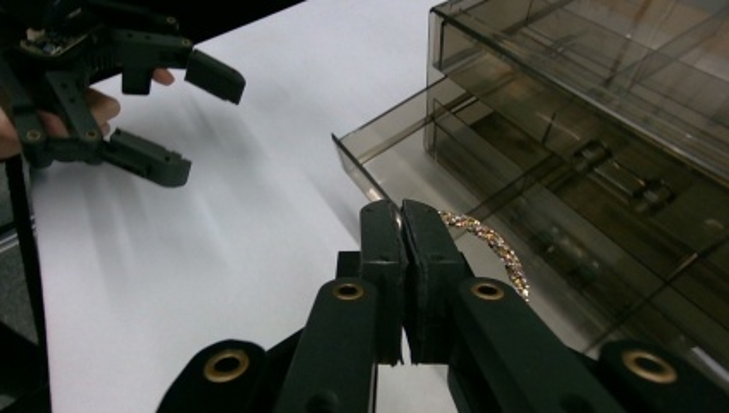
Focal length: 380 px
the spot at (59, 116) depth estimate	195 millimetres
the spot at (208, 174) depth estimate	285 millimetres
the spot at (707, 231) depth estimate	125 millimetres
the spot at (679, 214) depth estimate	130 millimetres
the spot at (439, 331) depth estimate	78 millimetres
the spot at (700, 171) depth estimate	117 millimetres
